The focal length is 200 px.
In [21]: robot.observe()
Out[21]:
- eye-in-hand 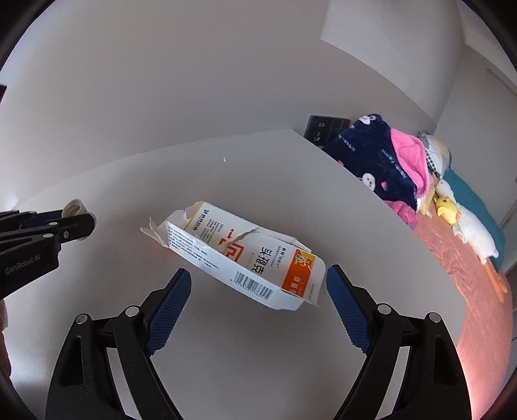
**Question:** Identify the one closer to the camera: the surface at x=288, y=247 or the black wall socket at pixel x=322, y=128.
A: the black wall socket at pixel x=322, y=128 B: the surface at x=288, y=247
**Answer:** B

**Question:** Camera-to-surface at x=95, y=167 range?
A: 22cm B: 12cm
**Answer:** A

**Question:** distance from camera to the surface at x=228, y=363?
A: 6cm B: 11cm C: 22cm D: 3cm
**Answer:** B

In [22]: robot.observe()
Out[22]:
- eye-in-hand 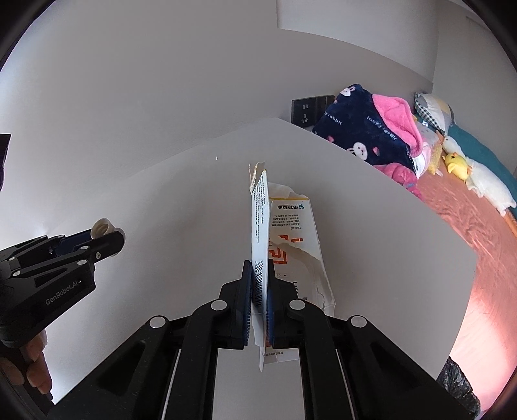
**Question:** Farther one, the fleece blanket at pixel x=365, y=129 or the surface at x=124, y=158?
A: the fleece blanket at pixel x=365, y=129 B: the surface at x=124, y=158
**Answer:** A

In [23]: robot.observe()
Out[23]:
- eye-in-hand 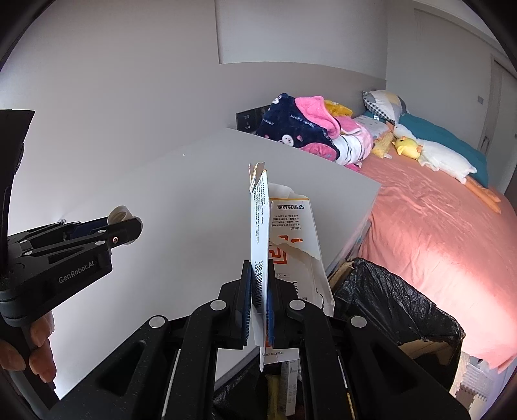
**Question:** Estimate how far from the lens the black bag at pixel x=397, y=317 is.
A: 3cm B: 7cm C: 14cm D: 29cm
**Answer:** D

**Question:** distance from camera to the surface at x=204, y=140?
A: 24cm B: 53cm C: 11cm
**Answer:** B

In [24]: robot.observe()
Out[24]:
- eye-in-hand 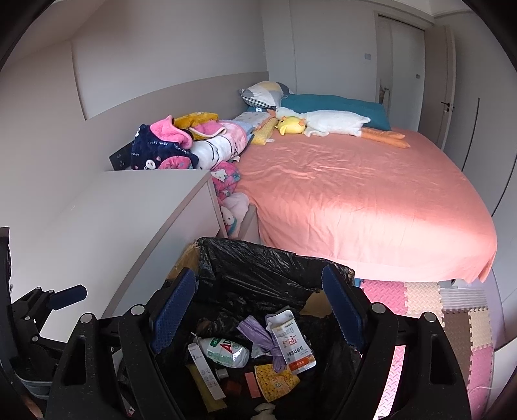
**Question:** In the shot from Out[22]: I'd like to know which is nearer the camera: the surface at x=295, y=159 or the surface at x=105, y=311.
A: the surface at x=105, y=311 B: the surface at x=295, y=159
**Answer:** A

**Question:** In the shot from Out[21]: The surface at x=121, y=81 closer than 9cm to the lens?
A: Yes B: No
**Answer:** B

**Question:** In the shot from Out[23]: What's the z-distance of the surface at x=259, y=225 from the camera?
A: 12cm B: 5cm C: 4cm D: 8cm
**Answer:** A

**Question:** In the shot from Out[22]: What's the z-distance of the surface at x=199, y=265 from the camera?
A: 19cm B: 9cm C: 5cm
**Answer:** A

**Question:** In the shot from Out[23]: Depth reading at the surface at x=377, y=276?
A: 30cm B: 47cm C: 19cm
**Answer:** A

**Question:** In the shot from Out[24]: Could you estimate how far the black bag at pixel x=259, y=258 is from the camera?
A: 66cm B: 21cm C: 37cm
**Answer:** C

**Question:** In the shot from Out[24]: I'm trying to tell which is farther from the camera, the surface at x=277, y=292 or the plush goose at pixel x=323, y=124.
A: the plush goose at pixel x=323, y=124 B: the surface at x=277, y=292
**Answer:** A

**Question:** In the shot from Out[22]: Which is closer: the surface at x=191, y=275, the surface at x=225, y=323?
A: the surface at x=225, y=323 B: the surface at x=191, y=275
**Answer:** A

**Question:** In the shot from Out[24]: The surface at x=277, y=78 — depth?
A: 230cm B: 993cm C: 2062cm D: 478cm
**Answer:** A

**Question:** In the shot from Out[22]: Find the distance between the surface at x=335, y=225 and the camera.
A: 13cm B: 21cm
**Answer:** B

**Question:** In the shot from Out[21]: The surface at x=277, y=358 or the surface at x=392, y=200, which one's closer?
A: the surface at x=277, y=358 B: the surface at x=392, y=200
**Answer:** A

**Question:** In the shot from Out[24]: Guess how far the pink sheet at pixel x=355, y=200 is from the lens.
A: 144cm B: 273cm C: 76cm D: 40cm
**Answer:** C

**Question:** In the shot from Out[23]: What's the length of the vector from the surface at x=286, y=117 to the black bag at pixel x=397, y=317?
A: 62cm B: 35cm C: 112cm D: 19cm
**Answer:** A

